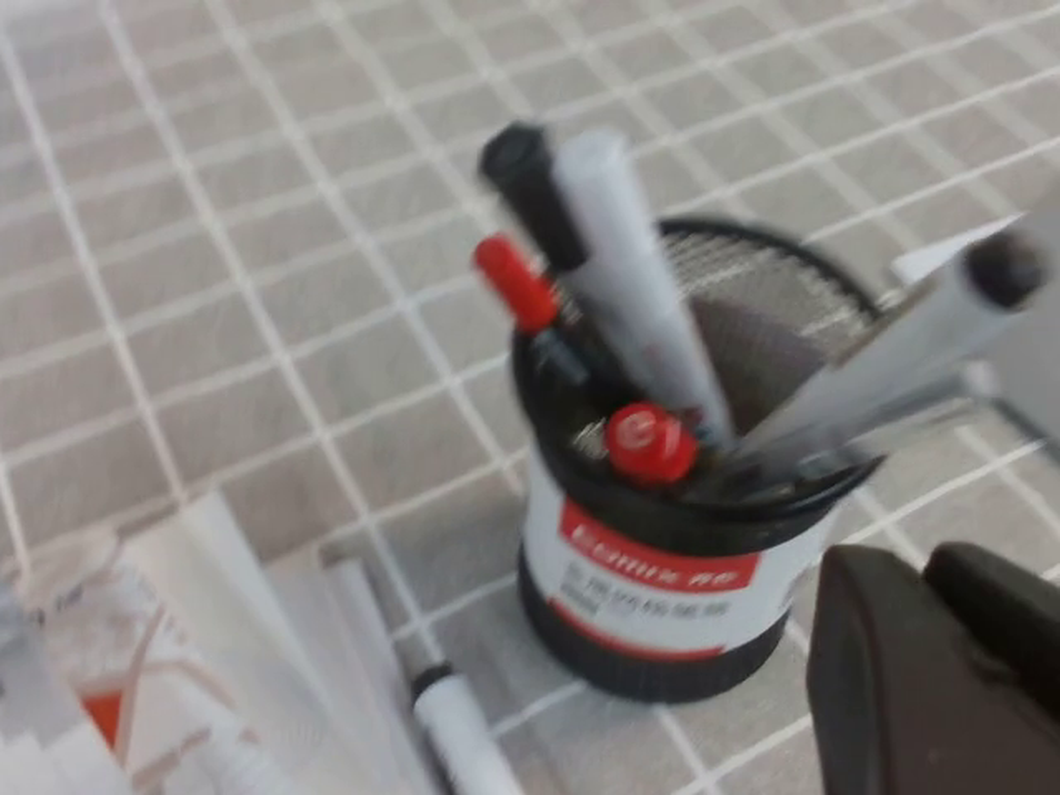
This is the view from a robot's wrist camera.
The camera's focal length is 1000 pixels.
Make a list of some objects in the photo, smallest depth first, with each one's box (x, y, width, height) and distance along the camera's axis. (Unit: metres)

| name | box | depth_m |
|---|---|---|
| white marker | [740, 230, 310, 220] | 0.183 |
| red capped pen | [605, 402, 94, 85] | 0.203 |
| white marker | [553, 129, 182, 321] | 0.221 |
| red capped pen | [474, 235, 165, 181] | 0.226 |
| black mesh pen holder | [512, 219, 366, 483] | 0.237 |
| white marker | [412, 664, 113, 131] | 0.270 |

